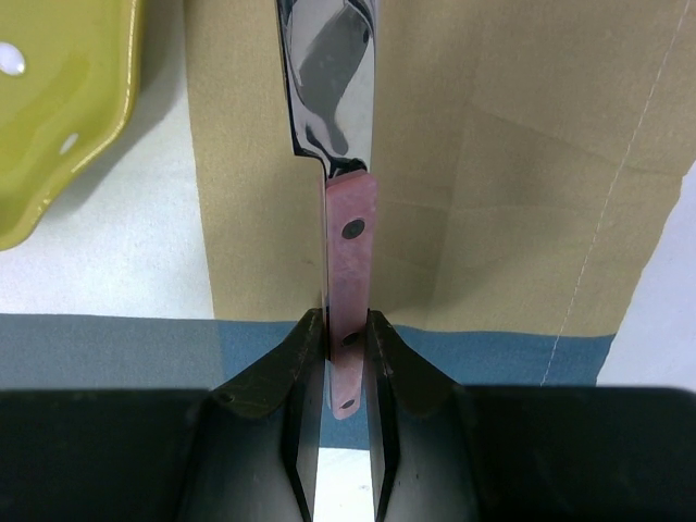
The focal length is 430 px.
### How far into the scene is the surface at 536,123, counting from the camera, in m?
about 0.123 m

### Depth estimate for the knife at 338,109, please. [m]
about 0.090 m

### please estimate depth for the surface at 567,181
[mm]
about 131 mm

